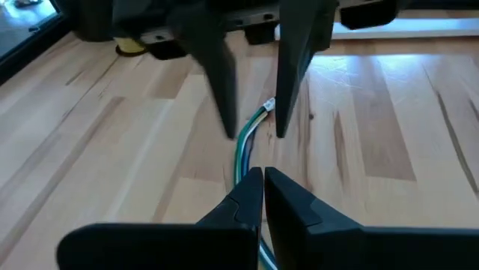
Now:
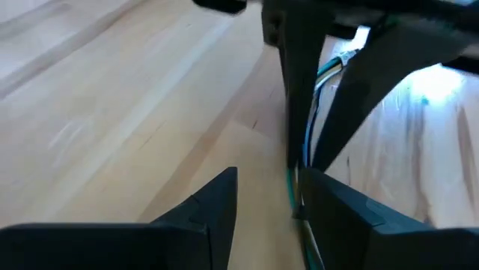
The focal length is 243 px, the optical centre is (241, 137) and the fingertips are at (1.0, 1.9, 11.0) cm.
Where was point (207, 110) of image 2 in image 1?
[164, 175]
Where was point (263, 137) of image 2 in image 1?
[205, 181]
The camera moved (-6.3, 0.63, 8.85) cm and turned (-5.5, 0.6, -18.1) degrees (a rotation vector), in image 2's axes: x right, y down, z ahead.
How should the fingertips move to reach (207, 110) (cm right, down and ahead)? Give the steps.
Same point in image 1: (164, 175)
Lens distortion: small
Corrected for the turn = (164, 175) rotated by (5.5, -0.6, 18.1) degrees = (157, 126)
Parallax in x = 157 - 207 = -50 px
Pixels from centre = 157 - 241 = -84 px
Depth = (focal length * move right - pixels from centre * move ahead) / parallax = (243 * (-6.3) - (-84) * 8.85) / (-50) = (-1530.9 - (-743.4)) / (-50) = -787.5 / (-50) = 15.8 cm
Right of the camera = (x - centre x) * depth / focal length = (207 - 241) * 15.8 / 243 = -2.2 cm
Down from the camera = (y - centre y) * depth / focal length = (110 - 137) * 15.8 / 243 = -1.8 cm
From the fingertips = (right, down, depth) - fingertips = (-2.2, -1.8, 15.8) - (1.0, 1.9, 11.0) = (-3.2, -3.7, 4.8) cm
Would the fingertips close on that exact spot? no
